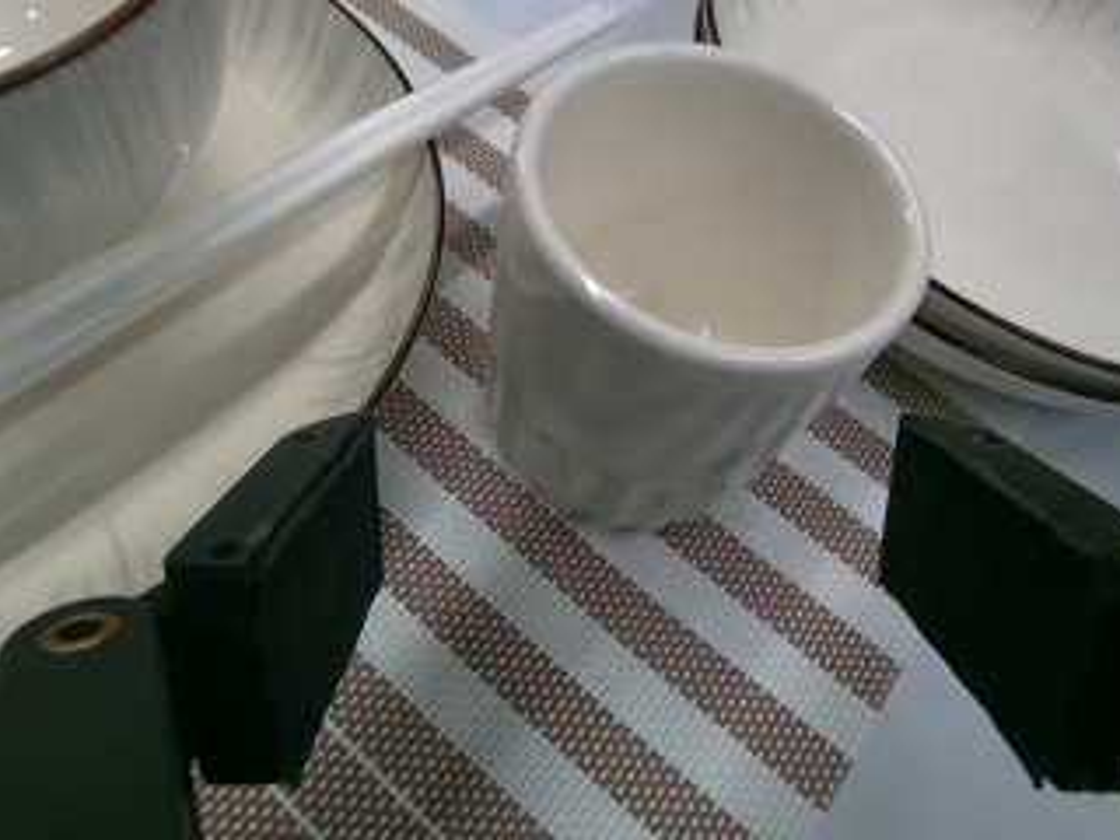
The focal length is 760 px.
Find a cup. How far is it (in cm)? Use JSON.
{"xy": [698, 264], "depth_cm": 15.7}
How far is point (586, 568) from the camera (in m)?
0.152
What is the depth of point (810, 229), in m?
0.134
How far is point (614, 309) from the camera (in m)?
0.096
